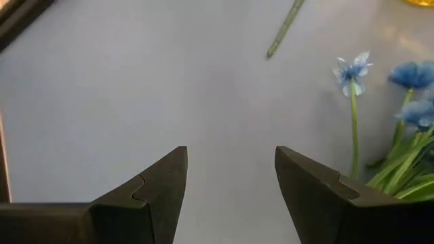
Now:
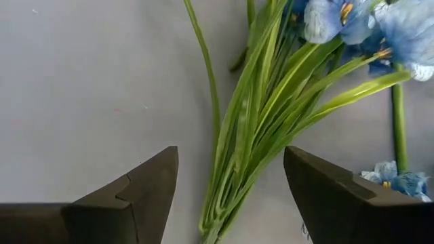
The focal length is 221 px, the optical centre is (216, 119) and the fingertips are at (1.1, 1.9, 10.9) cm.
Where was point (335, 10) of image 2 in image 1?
out of view
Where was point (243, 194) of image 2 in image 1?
out of view
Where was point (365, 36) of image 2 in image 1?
out of view
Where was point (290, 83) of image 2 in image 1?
[420, 191]
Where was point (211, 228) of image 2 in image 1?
out of view
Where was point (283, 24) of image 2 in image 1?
[421, 153]
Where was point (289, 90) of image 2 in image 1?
[420, 194]
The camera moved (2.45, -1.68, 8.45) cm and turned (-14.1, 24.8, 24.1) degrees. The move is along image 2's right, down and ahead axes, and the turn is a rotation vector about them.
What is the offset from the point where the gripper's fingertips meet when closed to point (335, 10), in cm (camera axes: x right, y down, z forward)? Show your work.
In image 1: out of view, so can't triangulate
Estimated depth ≈ 9.5 cm
Right of the camera = (x - centre x) × depth / focal length = (335 - 216) × 9.5 / 221 = 5.1 cm
Down from the camera = (y - centre y) × depth / focal length = (10 - 119) × 9.5 / 221 = -4.7 cm
From the fingertips = (right, down, depth) - fingertips = (5.1, -4.7, 9.5) - (1.1, 1.9, 10.9) = (4.0, -6.6, -1.4) cm
Between the fingers? no
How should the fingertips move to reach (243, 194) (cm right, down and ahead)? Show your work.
In image 1: out of view, so can't triangulate
Estimated depth ≈ 12.1 cm
Right of the camera = (x - centre x) × depth / focal length = (243 - 216) × 12.1 / 221 = 1.5 cm
Down from the camera = (y - centre y) × depth / focal length = (194 - 119) × 12.1 / 221 = 4.1 cm
From the fingertips = (right, down, depth) - fingertips = (1.5, 4.1, 12.1) - (1.1, 1.9, 10.9) = (0.4, 2.2, 1.2) cm
Between the fingers? no
